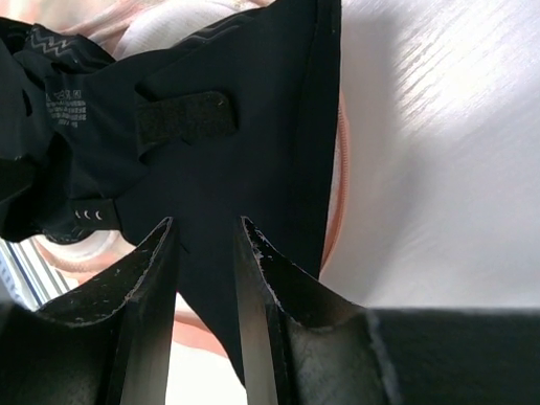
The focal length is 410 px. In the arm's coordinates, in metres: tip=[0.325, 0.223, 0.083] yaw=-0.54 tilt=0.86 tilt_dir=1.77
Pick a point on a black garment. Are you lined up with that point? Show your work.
Black garment: pixel (207, 131)
Spot straight below the gripper: (252, 203)
Error right in the picture ≈ -0.020 m
Error up in the picture ≈ 0.029 m
Picture right, in the arm's axes = (cos(yaw), sin(yaw)) = (cos(-0.54), sin(-0.54)) = (0.858, -0.514)
Picture up, in the arm's axes = (-sin(yaw), cos(yaw)) = (0.514, 0.858)
Move = error right × picture right + error up × picture up = -0.020 × (0.858, -0.514) + 0.029 × (0.514, 0.858) = (-0.002, 0.035) m
Goal = tip + move = (0.325, 0.223) + (-0.002, 0.035) = (0.323, 0.258) m
Distance to move = √((-0.002)² + 0.035²) = 0.035 m
Lined up (within 0.02 m)? 0.035 ≥ 0.02, so no
